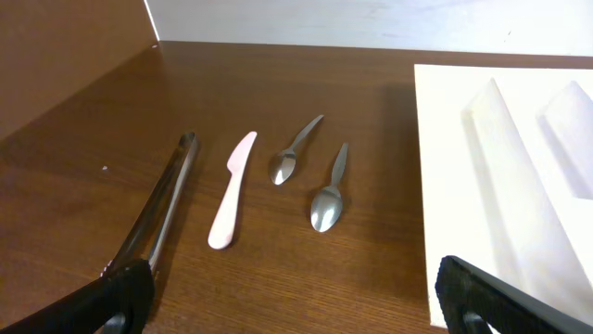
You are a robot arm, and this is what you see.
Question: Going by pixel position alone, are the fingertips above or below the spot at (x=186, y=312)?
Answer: above

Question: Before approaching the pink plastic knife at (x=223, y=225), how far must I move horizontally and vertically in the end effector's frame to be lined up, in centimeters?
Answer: left by 6.7, down by 9.7

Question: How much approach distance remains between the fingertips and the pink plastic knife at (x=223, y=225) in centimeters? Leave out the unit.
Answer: 15.4

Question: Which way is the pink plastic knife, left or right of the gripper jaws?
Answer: left

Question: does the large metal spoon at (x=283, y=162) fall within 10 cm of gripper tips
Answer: no

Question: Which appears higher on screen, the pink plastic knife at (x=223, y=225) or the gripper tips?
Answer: the pink plastic knife at (x=223, y=225)

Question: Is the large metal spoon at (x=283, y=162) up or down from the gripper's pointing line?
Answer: down

